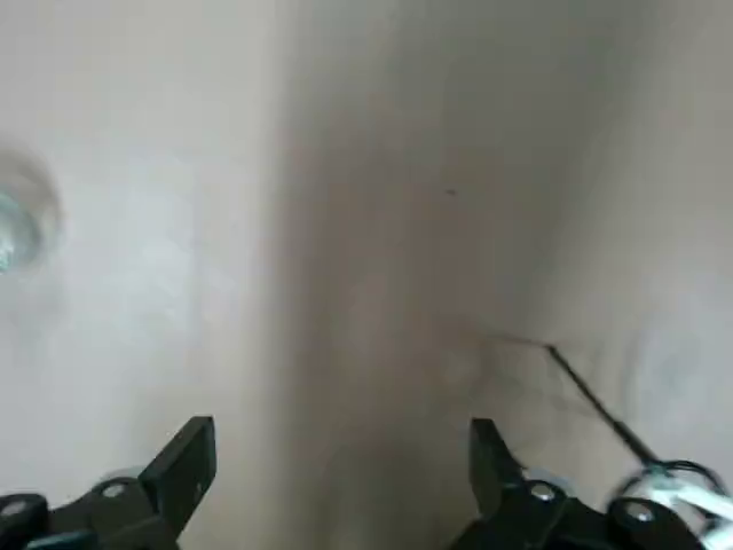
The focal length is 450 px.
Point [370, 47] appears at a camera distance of 298 millimeters.
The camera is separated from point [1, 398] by 342 millimeters.
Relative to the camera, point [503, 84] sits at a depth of 314 millimeters.
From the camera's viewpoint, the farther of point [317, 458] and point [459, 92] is point [317, 458].
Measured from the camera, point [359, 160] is 319 millimeters away.
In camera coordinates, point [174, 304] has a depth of 335 millimeters.
